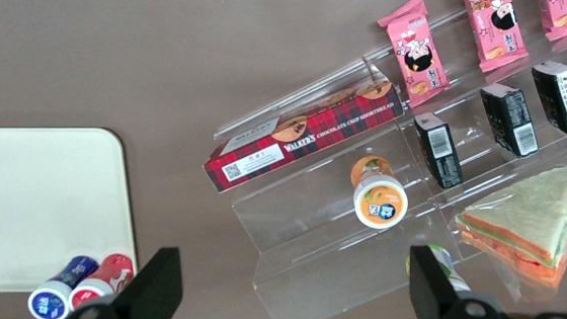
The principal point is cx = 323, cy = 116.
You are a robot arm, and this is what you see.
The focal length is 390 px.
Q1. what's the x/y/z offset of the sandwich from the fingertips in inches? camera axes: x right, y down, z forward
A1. (7.8, 1.7, 7.8)

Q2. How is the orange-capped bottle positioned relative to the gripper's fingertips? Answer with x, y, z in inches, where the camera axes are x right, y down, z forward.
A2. (2.5, 1.1, 9.6)

